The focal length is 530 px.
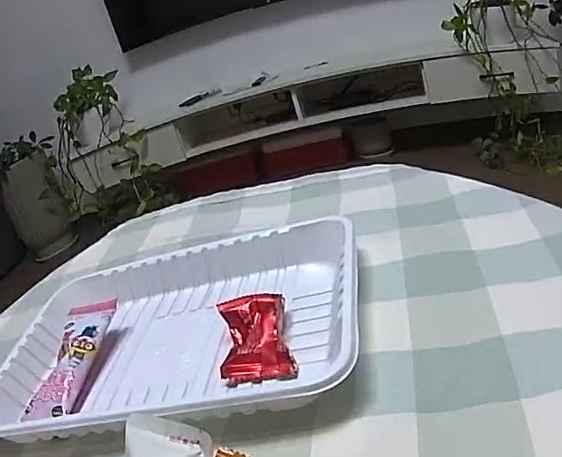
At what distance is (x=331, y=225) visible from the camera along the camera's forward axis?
1.345ft

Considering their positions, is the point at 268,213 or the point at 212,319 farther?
the point at 268,213

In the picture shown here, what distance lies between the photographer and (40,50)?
2.238 metres

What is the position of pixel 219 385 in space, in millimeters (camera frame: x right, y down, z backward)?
(-39, 96, -311)

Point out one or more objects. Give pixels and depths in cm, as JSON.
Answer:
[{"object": "round checked table", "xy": [560, 348], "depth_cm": 25.0}]

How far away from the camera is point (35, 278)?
215.6 centimetres

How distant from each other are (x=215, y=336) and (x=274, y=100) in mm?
1972

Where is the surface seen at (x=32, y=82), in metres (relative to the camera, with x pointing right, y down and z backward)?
(-1.190, -0.791, -2.299)

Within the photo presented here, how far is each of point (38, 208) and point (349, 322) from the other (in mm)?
2263

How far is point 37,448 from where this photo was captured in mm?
311

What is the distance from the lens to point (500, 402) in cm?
23.1

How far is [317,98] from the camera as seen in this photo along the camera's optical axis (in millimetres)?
2200

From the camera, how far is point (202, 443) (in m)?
0.225

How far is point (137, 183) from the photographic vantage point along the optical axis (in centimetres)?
219.8

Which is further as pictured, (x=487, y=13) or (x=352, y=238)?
(x=487, y=13)

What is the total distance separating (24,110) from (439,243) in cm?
248.1

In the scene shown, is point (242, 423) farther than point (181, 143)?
No

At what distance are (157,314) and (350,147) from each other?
1883mm
